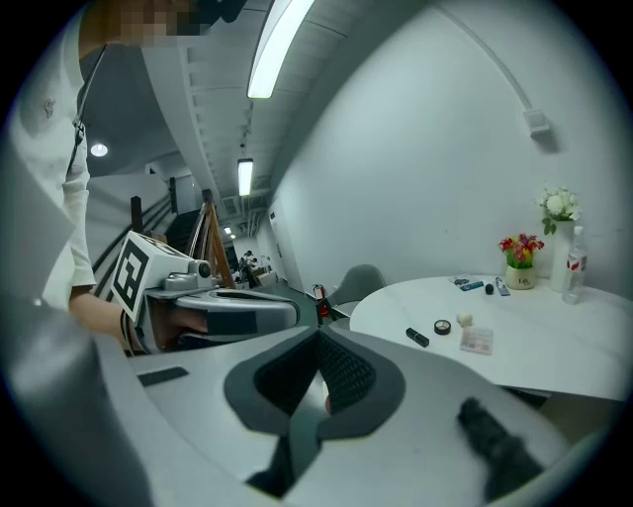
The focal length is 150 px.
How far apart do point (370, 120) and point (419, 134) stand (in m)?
0.373

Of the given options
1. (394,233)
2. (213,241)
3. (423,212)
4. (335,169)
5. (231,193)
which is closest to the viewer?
(423,212)

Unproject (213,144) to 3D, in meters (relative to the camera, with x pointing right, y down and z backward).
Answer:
(-1.408, -1.418, -1.440)

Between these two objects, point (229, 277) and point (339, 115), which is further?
point (229, 277)

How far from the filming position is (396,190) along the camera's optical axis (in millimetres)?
796

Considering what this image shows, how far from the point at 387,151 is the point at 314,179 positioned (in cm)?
93.7

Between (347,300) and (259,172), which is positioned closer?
(347,300)

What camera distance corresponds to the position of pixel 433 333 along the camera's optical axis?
345 millimetres

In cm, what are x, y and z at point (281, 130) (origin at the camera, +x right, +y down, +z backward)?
(-54.2, -167.3, -167.0)

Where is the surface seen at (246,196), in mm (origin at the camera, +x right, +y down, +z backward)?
(-1738, -1316, -3167)

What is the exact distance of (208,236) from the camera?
181.5 cm

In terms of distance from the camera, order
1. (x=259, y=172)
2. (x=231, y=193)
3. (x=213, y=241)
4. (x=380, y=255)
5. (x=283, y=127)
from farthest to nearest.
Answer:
(x=231, y=193)
(x=259, y=172)
(x=213, y=241)
(x=283, y=127)
(x=380, y=255)

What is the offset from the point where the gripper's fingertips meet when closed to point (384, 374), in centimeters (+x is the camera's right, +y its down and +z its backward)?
(3.3, -0.2, 5.7)

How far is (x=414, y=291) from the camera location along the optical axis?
23.67 inches

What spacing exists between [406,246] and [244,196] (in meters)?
3.456

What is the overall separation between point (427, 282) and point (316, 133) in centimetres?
160.1

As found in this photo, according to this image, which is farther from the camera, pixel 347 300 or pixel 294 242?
pixel 294 242

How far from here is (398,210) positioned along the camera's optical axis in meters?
0.827

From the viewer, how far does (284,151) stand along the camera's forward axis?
2.027 metres

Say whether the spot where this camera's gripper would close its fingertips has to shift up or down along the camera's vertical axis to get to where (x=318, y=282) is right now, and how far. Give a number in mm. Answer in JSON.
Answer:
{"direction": "down", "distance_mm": 379}

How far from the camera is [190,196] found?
10.844ft

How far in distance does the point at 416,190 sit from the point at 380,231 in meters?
0.366

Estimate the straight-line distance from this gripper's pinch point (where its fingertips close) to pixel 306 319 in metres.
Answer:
2.180

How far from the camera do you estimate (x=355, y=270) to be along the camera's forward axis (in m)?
1.121

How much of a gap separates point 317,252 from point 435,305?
60.47 inches

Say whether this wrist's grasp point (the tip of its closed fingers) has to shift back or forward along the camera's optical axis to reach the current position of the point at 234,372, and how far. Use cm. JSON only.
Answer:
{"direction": "back", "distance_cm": 6.3}

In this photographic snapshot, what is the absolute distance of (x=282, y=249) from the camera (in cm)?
338.6
